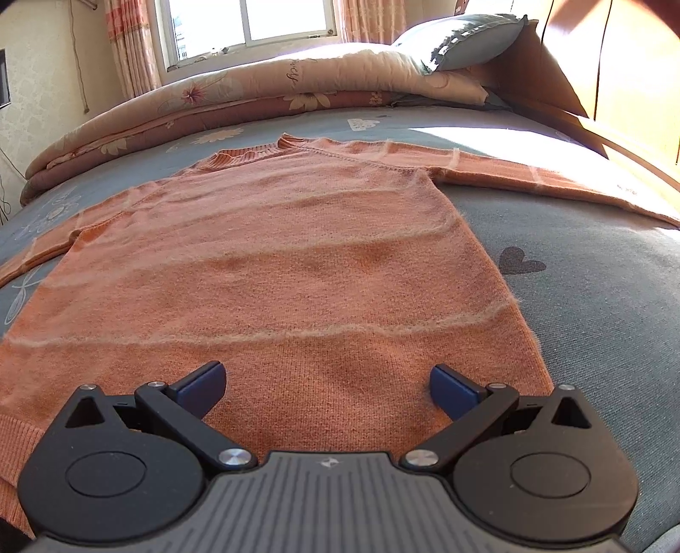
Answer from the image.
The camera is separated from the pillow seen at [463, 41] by 0.634 meters.
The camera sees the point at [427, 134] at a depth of 0.512 meters.
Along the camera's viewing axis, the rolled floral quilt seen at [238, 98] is 0.819 meters out.
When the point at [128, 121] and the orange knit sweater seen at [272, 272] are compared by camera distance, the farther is the point at [128, 121].
